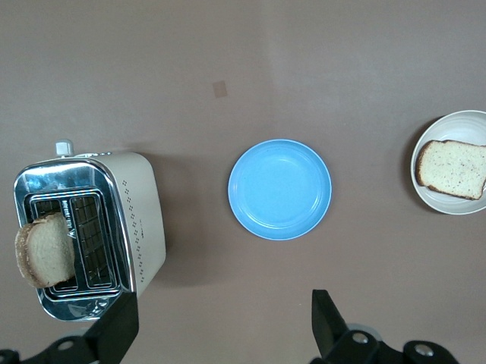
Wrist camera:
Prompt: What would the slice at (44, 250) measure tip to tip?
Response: Looks like 9.5cm.

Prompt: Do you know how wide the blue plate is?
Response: 20.0cm, roughly.

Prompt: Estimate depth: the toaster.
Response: Close to 41.4cm.

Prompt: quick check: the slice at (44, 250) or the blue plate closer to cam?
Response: The nearer one is the slice.

